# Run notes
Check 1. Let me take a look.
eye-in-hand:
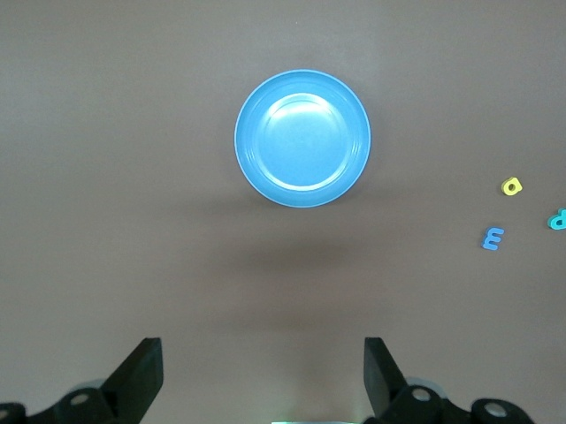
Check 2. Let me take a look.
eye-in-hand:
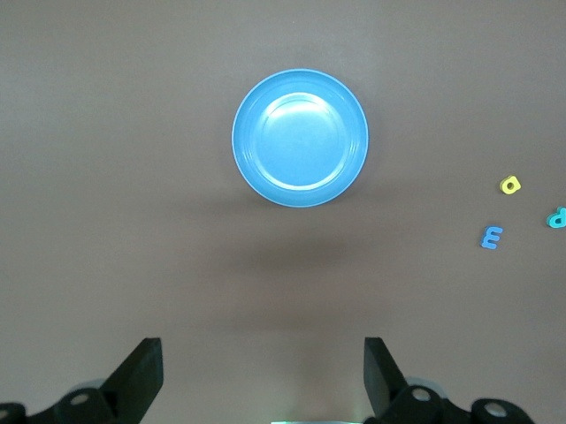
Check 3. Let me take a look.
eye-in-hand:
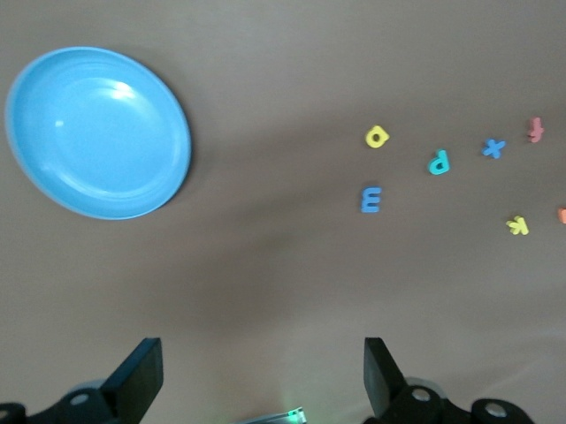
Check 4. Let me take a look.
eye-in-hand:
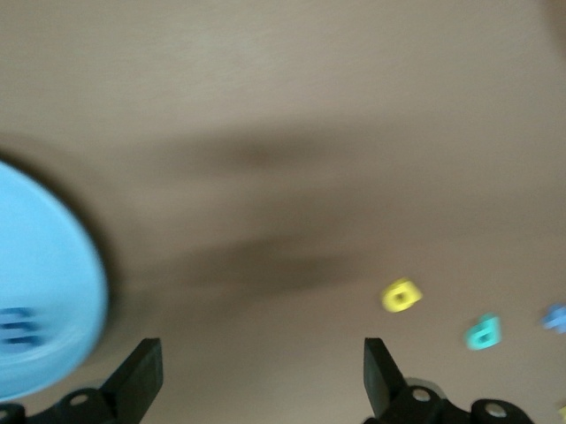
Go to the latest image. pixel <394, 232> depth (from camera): 281 millimeters
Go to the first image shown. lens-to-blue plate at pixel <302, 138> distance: 514 millimeters
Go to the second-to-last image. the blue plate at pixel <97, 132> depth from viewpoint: 408 millimeters
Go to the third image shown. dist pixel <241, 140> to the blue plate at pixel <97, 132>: 172 millimeters
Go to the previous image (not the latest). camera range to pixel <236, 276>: 503 millimeters
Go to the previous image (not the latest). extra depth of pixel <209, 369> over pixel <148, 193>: 129 millimeters
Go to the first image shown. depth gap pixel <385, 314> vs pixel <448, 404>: 482 millimeters
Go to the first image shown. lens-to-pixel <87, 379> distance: 642 millimeters
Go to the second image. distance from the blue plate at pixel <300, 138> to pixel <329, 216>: 132 millimeters
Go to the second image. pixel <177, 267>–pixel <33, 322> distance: 296 millimeters
